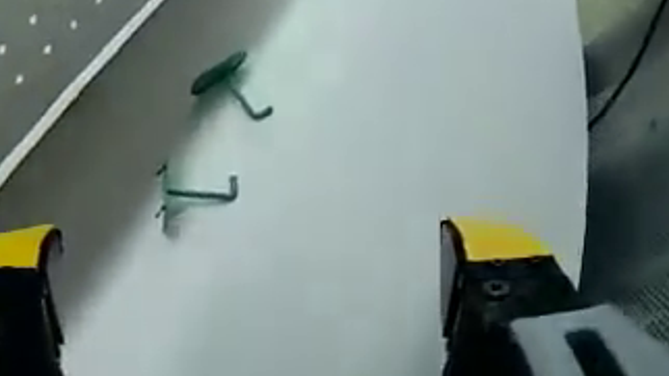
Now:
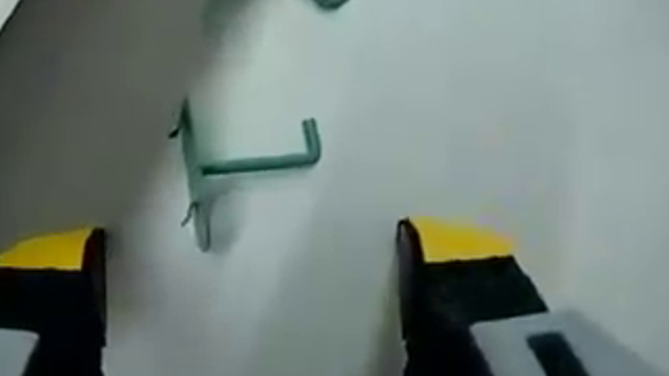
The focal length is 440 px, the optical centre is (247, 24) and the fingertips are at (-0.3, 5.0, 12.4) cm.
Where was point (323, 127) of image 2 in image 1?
[241, 181]
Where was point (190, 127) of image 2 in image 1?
[166, 171]
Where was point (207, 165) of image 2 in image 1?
[171, 190]
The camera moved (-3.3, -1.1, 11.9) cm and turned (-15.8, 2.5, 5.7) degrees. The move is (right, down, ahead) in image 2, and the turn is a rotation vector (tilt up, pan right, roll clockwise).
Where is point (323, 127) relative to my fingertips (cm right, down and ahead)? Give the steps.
In image 1: (241, 181)
Lens distortion: small
With the camera's turn undone = (241, 181) rotated by (15.8, -2.5, -5.7) degrees = (231, 55)
Shift in x = 231 - 323 = -92 px
Pixels from centre = 231 - 247 = -16 px
Depth = (focal length * move right - pixels from centre * move ahead) / shift = (440 * (-3.3) - (-16) * 11.9) / (-92) = (-1452 - (-190.4)) / (-92) = -1261.6 / (-92) = 13.7 cm
Right of the camera = (x - centre x) * depth / focal length = (323 - 247) * 13.7 / 440 = 2.4 cm
Down from the camera = (y - centre y) * depth / focal length = (127 - 24) * 13.7 / 440 = 3.2 cm
Offset = (right, down, depth) - fingertips = (2.4, 3.2, 13.7) - (-0.3, 5.0, 12.4) = (2.7, -1.8, 1.3) cm
Would closing now pinch that exact spot? maybe
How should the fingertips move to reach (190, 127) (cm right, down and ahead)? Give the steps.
In image 1: (166, 171)
Lens distortion: too large to triangulate
Depth by eye ≈ 13.5 cm
Right of the camera = (x - centre x) * depth / focal length = (190 - 247) * 13.5 / 440 = -1.7 cm
Down from the camera = (y - centre y) * depth / focal length = (127 - 24) * 13.5 / 440 = 3.2 cm
Offset = (right, down, depth) - fingertips = (-1.7, 3.2, 13.5) - (-0.3, 5.0, 12.4) = (-1.4, -1.8, 1.1) cm
Would closing now pinch that exact spot? no
